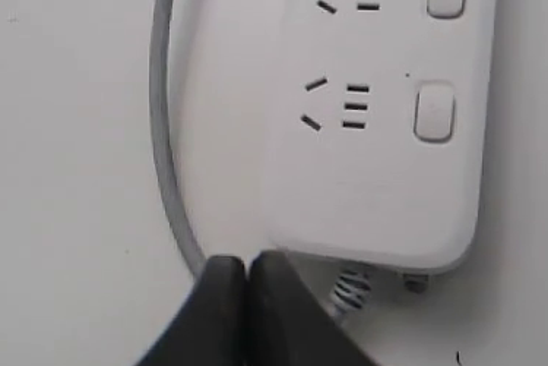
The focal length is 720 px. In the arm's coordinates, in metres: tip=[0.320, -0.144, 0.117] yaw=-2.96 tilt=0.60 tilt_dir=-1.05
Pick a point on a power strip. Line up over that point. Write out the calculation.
Power strip: pixel (373, 179)
Where the gripper would land: (331, 314)
Offset right in the image ≈ 0.017 m
Offset up in the image ≈ 0.043 m
Image right, in the arm's axes = (cos(yaw), sin(yaw)) = (cos(-2.96), sin(-2.96)) = (-0.984, -0.181)
Image up, in the arm's axes = (-sin(yaw), cos(yaw)) = (0.181, -0.984)
Move = offset right × image right + offset up × image up = 0.017 × (-0.984, -0.181) + 0.043 × (0.181, -0.984) = (-0.009, -0.045) m
Goal = tip + move = (0.320, -0.144) + (-0.009, -0.045) = (0.311, -0.189) m
Length of the move = √((-0.009)² + (-0.045)²) = 0.046 m
Lined up to begin with (within 0.02 m)? 0.046 ≥ 0.02, so no
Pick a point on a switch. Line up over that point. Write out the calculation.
Switch: pixel (434, 125)
Where the gripper would land: (331, 314)
Offset right in the image ≈ 0.036 m
Offset up in the image ≈ 0.058 m
Image right, in the arm's axes = (cos(yaw), sin(yaw)) = (cos(-2.96), sin(-2.96)) = (-0.984, -0.181)
Image up, in the arm's axes = (-sin(yaw), cos(yaw)) = (0.181, -0.984)
Move = offset right × image right + offset up × image up = 0.036 × (-0.984, -0.181) + 0.058 × (0.181, -0.984) = (-0.025, -0.064) m
Goal = tip + move = (0.320, -0.144) + (-0.025, -0.064) = (0.295, -0.208) m
Length of the move = √((-0.025)² + (-0.064)²) = 0.069 m
Lined up to begin with (within 0.02 m)? 0.069 ≥ 0.02, so no
